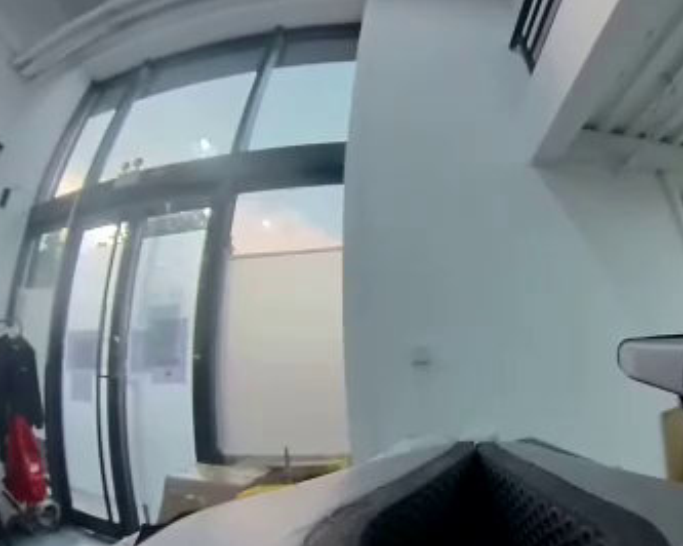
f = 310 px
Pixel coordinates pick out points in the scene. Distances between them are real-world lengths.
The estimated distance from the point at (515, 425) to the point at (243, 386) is 1.59 m.
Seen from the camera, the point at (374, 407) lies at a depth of 1.42 m.
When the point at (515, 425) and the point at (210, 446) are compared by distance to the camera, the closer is the point at (515, 425).
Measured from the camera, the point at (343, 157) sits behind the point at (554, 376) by 0.97 m.
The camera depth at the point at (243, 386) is 1.95 m.
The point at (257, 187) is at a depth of 2.41 m.
